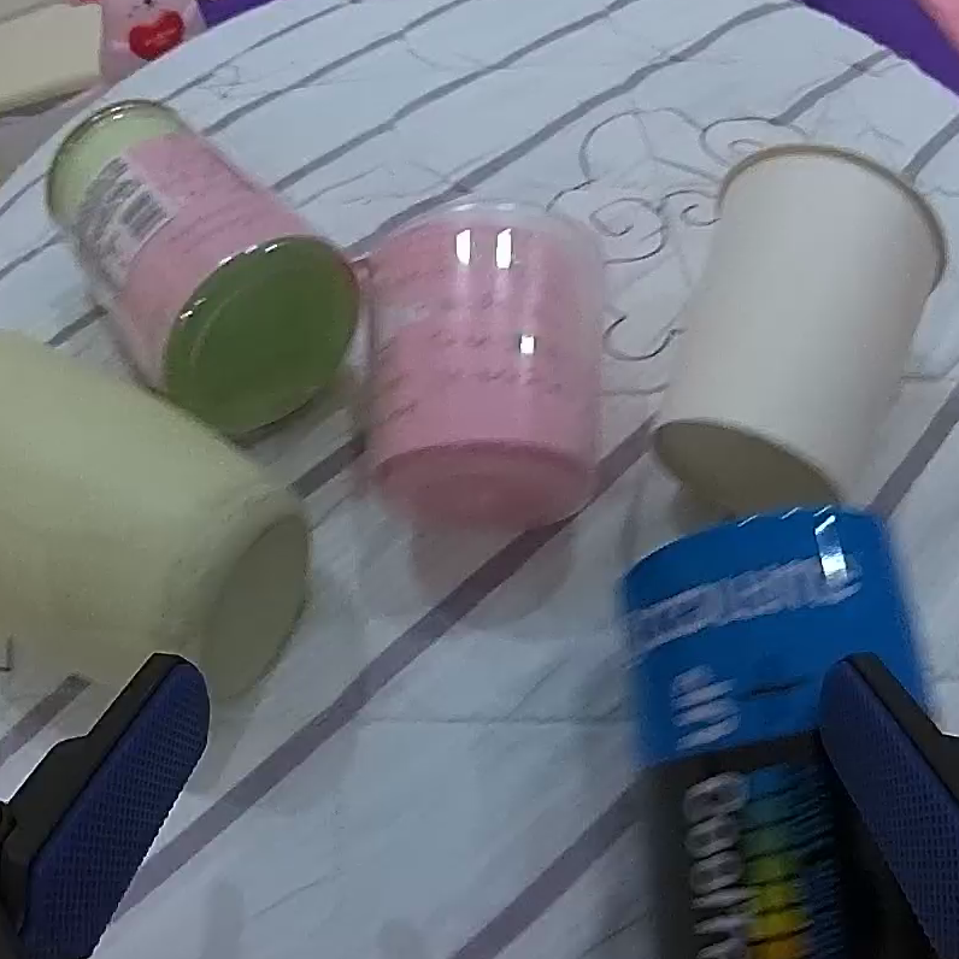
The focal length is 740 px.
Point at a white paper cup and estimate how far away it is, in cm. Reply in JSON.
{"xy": [829, 254], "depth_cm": 16.8}
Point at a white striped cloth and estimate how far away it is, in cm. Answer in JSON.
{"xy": [381, 923], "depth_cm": 14.8}
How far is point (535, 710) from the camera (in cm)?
17.6
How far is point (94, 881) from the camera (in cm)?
6.8
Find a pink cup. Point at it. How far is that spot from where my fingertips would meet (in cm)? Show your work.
Where the fingertips would meet: pixel (509, 640), depth ≈ 13.1 cm
Pink cup: pixel (488, 298), depth ≈ 17.5 cm
Forward = object depth - fingertip depth = 17.5 - 13.1 = 4.4 cm
Right of the fingertips ≈ -0.5 cm
Down from the fingertips ≈ -7.0 cm
Total distance = √(forward² + right² + down²) = √(4.4² + (-0.5)² + (-7.0)²) = 8.3 cm
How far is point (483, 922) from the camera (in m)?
0.148
